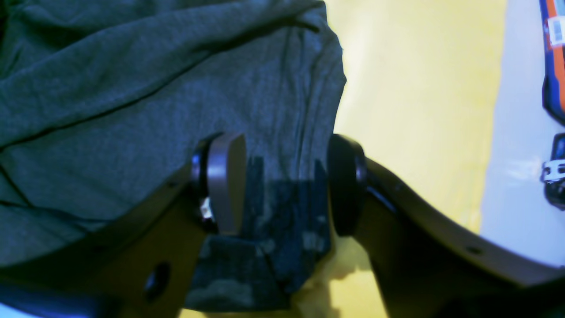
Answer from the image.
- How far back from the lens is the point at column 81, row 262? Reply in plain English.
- The camera sees the point at column 81, row 262 at a depth of 1.9 in.
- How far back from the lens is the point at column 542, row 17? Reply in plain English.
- The camera sees the point at column 542, row 17 at a depth of 8.0 in.
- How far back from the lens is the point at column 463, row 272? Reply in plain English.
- The camera sees the point at column 463, row 272 at a depth of 1.9 in.
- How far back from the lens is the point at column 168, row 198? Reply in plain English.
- The camera sees the point at column 168, row 198 at a depth of 2.9 in.
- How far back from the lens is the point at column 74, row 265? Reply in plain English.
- The camera sees the point at column 74, row 265 at a depth of 1.9 in.
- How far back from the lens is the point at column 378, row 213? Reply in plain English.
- The camera sees the point at column 378, row 213 at a depth of 3.0 in.
